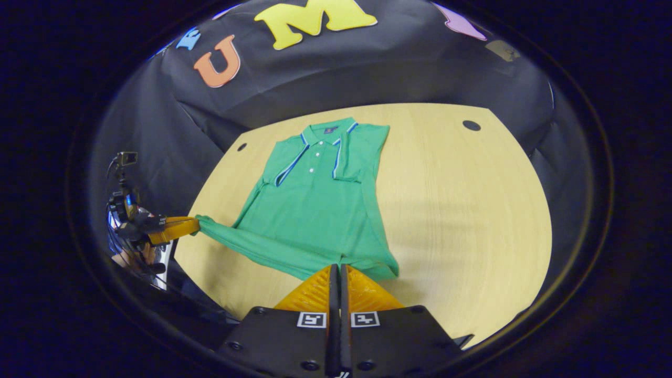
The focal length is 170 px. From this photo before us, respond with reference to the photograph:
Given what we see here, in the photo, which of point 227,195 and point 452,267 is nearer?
point 452,267

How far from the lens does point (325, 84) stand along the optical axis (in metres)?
0.461

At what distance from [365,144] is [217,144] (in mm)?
915

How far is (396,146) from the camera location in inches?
14.02

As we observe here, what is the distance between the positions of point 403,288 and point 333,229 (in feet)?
0.526

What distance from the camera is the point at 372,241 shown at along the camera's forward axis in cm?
25.0

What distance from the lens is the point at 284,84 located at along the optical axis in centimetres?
47.4

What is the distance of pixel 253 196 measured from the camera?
0.393 metres

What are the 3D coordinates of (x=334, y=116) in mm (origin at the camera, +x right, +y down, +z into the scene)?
(-8, -307, 534)

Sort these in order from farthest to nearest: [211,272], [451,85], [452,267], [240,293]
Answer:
1. [451,85]
2. [211,272]
3. [240,293]
4. [452,267]

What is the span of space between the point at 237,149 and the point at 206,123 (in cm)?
38.3

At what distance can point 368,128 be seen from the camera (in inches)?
16.84

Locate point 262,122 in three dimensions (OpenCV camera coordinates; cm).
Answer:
(-34.9, -38.1, 67.0)

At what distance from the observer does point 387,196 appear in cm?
29.0

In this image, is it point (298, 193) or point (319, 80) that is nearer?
point (298, 193)

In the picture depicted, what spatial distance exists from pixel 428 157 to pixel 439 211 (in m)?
0.140

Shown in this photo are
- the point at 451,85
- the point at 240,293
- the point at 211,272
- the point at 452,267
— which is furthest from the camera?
the point at 451,85

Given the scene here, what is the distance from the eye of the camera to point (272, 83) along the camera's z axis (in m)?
0.467

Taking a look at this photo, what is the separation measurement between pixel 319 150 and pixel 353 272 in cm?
36.4

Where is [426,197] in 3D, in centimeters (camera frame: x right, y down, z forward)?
(15.5, 0.6, 26.4)

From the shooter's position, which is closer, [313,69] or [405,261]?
[405,261]

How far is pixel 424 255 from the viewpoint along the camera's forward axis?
0.693 feet

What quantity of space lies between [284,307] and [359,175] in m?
0.289
